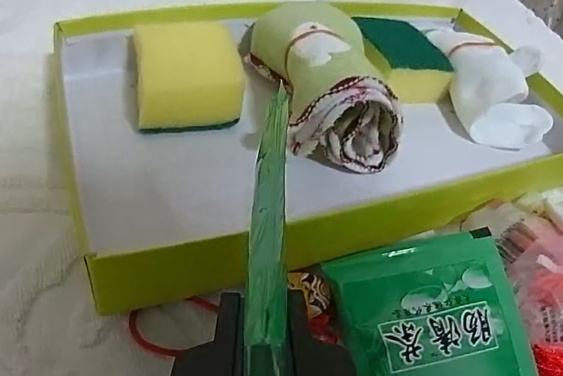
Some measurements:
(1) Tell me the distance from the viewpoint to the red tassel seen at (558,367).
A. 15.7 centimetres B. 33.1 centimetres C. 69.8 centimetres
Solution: A.
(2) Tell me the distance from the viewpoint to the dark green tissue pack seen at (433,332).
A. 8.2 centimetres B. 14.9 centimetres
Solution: B.
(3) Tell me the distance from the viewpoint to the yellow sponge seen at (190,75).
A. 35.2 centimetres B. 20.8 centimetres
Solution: B.
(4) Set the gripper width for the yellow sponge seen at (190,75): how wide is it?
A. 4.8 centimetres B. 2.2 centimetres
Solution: A.
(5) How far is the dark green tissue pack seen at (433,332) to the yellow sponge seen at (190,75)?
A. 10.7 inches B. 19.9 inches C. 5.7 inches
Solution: C.
